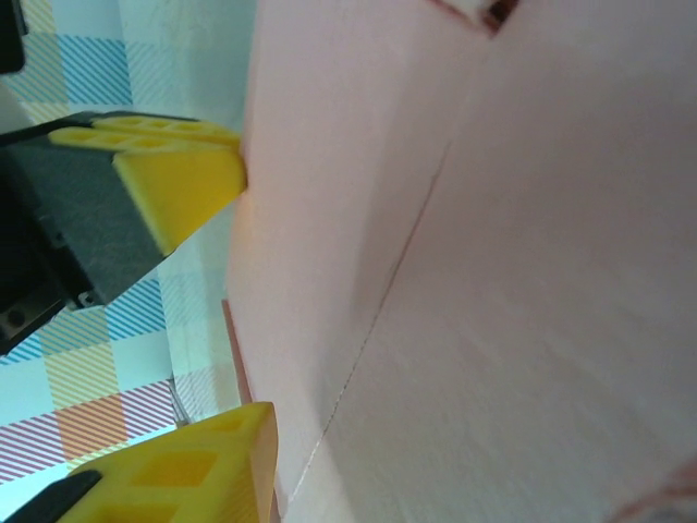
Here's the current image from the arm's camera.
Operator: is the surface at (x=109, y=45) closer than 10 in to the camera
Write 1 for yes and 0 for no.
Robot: 0
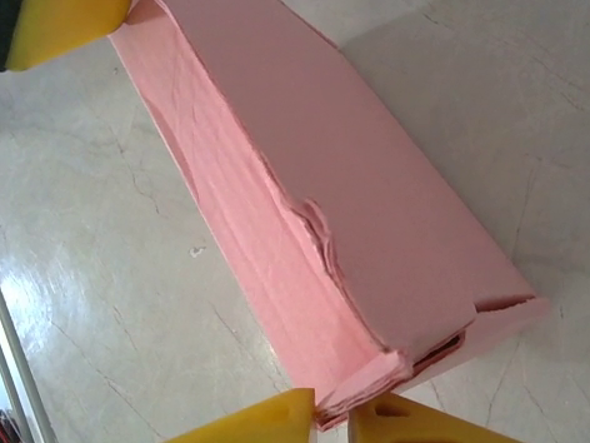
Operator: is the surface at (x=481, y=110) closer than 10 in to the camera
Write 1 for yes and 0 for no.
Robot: 1
